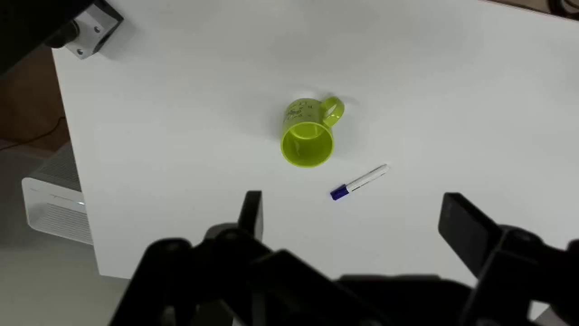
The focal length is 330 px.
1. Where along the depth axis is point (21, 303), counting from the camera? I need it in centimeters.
118.7 centimetres
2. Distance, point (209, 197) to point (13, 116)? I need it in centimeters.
156.0 centimetres
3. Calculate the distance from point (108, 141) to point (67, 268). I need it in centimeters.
96.2 centimetres
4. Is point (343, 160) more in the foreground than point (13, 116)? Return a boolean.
true
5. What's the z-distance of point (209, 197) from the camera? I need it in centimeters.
73.0 centimetres
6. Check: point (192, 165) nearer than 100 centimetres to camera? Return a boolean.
true
